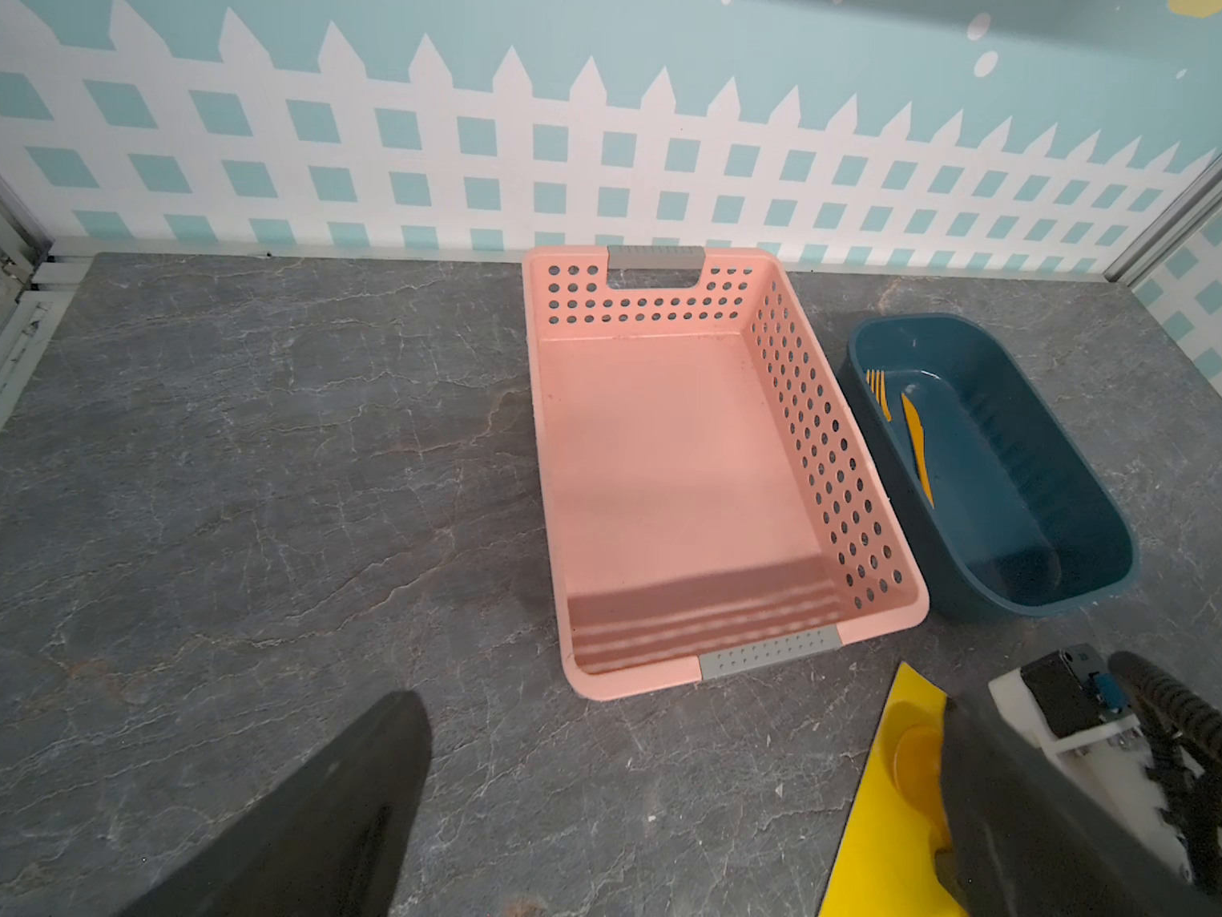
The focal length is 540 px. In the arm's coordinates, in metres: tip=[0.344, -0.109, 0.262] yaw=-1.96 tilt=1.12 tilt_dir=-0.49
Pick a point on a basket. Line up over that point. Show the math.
Basket: at (683, 470)
Spot straight below the gripper: (581, 816)
Gap right in the image: about 0.057 m
Gap up in the image: about 0.206 m
Image right, in the arm's axes = (cos(yaw), sin(yaw)) = (cos(-1.96), sin(-1.96)) = (-0.379, -0.925)
Image up, in the arm's axes = (-sin(yaw), cos(yaw)) = (0.925, -0.379)
Move = gap right * image right + gap up * image up = 0.057 * (-0.379, -0.925) + 0.206 * (0.925, -0.379) = (0.169, -0.131) m
Goal = tip + move = (0.344, -0.109) + (0.169, -0.131) = (0.513, -0.240) m
Length of the move = sqrt(0.169^2 + (-0.131)^2) = 0.214 m
Lined up to begin with (within 0.02 m)? 0.214 >= 0.02, so no
